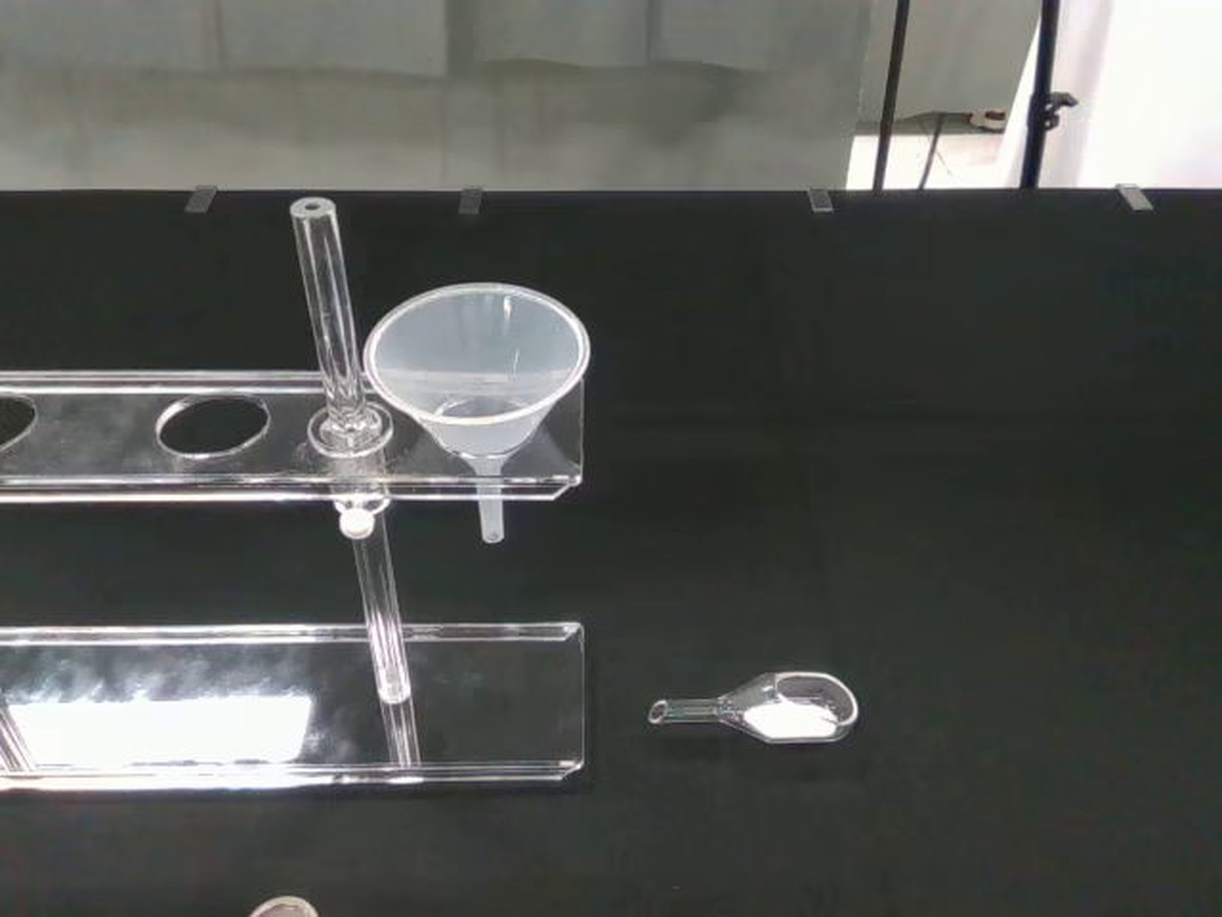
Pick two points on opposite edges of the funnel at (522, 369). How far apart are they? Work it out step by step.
True span ≈ 7.6 cm
Edge pixels: (430, 437), (583, 325)
Apparent span = √((583 − 430)² + (437 − 325)²) = 190 px
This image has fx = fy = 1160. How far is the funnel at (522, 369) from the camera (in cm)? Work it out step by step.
Distance = focal length × true span / apparent span = 1160 × 7.6 / 190 = 46.4 cm
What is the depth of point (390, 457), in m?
0.482
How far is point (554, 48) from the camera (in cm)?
129.8
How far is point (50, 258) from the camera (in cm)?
94.0
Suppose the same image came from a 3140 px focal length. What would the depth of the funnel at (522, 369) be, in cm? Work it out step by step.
Distance = focal length × true span / apparent span = 3140 × 7.6 / 190 = 125.6 cm
